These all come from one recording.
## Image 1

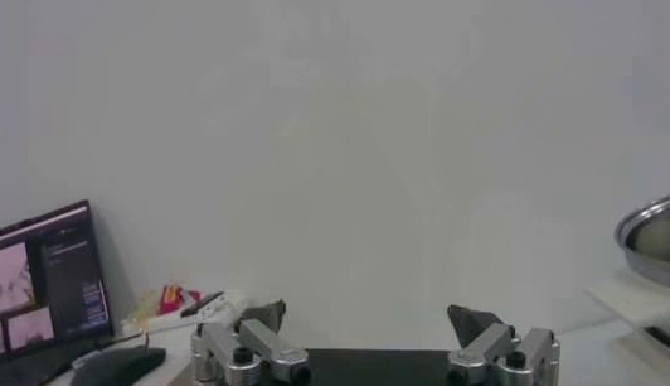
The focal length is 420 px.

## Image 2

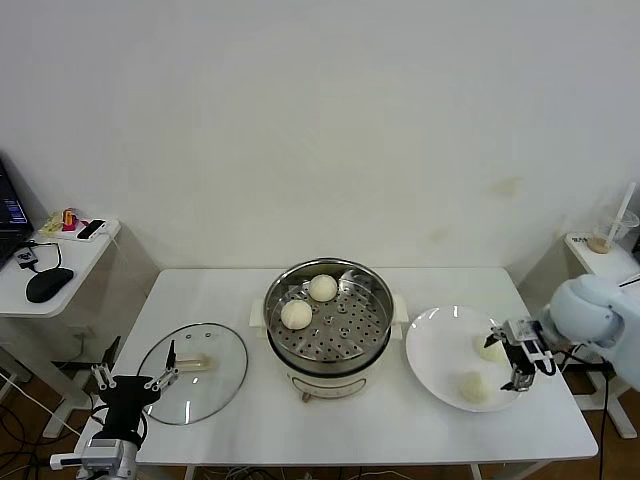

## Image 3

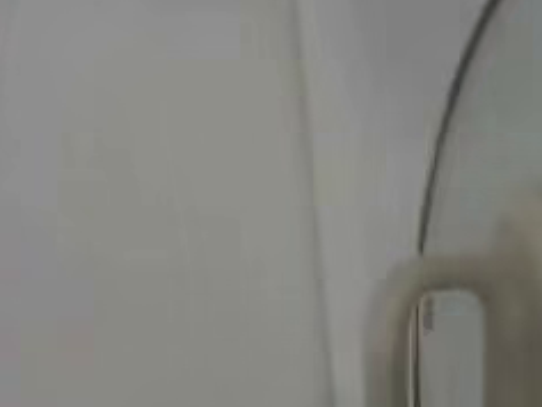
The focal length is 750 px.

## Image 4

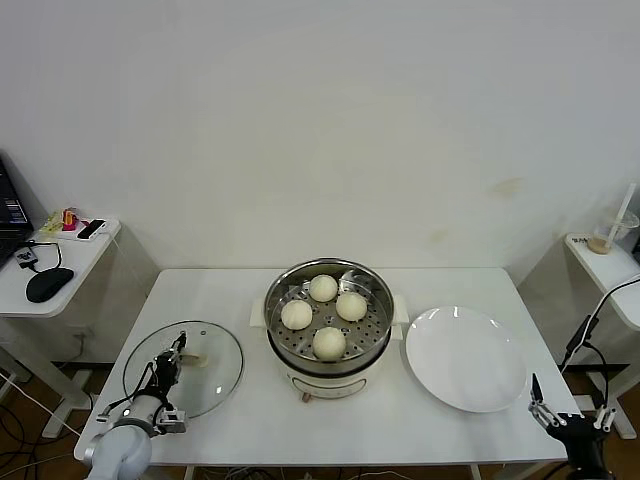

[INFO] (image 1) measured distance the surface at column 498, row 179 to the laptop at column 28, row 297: 0.880 m.
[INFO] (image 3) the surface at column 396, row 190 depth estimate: 0.385 m.
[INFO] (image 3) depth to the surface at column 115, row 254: 0.542 m.
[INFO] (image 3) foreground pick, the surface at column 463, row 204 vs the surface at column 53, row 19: The surface at column 463, row 204.
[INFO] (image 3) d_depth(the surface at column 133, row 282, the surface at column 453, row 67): 0.233 m.
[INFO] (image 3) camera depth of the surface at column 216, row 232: 0.553 m.
